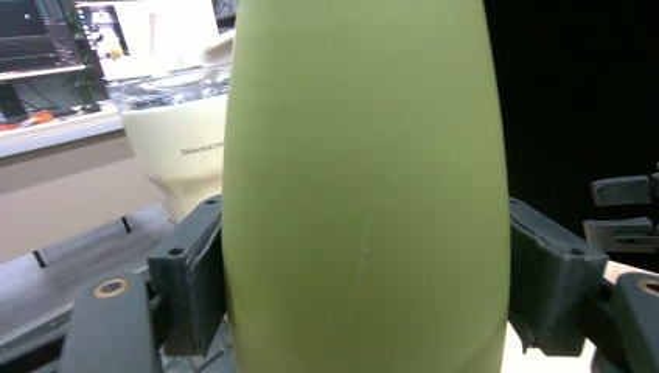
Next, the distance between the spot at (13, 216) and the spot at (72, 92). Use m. 0.686m
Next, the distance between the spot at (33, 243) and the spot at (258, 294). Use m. 1.601m
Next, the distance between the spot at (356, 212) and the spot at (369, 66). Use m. 0.024m
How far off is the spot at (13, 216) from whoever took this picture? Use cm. 117.0cm
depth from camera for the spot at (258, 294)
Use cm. 6.6cm
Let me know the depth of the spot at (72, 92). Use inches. 61.8in
